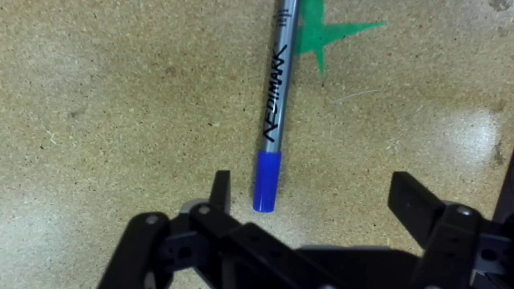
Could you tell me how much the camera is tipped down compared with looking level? 79°
